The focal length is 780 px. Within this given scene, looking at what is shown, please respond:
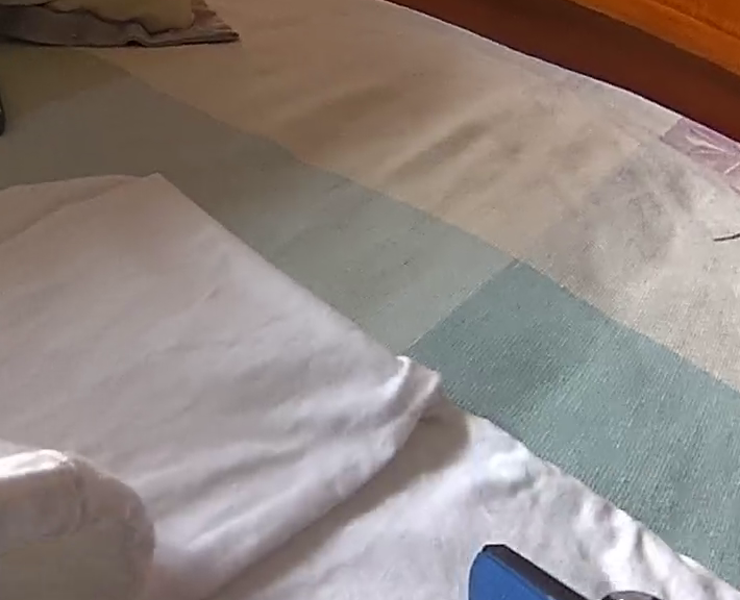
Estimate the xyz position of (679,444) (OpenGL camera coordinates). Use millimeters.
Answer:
(107, -46, -248)

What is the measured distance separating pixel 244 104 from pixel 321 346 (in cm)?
21.1

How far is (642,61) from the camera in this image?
57.3 centimetres

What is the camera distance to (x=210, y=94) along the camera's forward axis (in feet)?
1.330

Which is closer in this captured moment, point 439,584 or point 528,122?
point 439,584

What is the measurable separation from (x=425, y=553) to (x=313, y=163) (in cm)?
21.5

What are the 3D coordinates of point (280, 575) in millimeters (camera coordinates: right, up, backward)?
(-20, -66, -177)

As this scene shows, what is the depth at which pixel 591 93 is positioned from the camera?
542 mm

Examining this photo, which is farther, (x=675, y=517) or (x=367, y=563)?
(x=675, y=517)

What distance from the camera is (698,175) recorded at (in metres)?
0.452

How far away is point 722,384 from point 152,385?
212 mm

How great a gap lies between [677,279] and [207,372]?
0.734 feet

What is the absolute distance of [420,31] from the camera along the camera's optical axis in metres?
0.575

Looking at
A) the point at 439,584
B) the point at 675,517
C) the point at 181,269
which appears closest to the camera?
the point at 439,584

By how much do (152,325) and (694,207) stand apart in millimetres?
312

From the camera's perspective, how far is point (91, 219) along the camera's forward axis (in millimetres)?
277

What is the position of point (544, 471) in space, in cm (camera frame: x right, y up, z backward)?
(5.1, -4.8, -21.7)

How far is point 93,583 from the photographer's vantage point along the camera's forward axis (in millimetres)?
145

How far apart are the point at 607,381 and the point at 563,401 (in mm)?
24

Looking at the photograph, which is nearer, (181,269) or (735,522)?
(735,522)

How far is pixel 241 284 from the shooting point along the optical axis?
260 mm

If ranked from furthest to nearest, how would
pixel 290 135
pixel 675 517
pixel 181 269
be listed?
pixel 290 135
pixel 181 269
pixel 675 517

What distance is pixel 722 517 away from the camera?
226 millimetres
